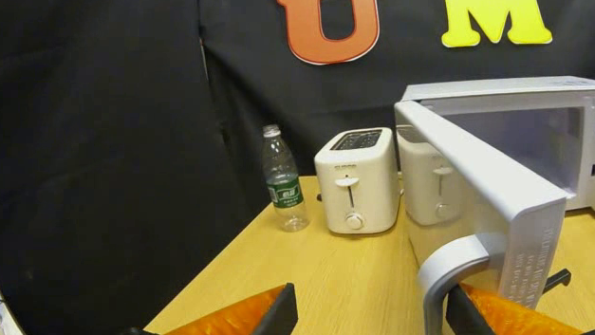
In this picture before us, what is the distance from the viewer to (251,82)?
83.1cm

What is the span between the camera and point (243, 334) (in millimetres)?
100

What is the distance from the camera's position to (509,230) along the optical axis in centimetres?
9.1

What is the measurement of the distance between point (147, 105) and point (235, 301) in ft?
1.952

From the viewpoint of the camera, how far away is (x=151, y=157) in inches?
29.28

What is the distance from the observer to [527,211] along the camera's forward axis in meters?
0.086

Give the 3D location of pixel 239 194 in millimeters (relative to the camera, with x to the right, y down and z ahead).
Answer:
(-183, 93, 933)

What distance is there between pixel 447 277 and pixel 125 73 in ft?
2.705

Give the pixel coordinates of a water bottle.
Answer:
[283, 179]

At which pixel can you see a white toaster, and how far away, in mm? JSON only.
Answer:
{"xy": [356, 179], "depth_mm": 446}

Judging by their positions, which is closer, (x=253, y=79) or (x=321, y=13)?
(x=321, y=13)

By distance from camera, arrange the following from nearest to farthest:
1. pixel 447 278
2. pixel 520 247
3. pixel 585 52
pixel 520 247, pixel 447 278, pixel 585 52

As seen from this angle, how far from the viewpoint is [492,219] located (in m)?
0.105

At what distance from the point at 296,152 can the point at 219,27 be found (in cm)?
48.4

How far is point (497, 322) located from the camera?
83 millimetres

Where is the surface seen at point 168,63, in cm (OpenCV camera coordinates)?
(-37.1, -30.7, 73.6)

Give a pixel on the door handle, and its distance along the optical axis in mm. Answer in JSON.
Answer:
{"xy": [439, 284], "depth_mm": 118}

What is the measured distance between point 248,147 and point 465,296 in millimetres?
852

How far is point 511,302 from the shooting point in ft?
0.306

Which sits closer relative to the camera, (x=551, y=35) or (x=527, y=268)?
(x=527, y=268)
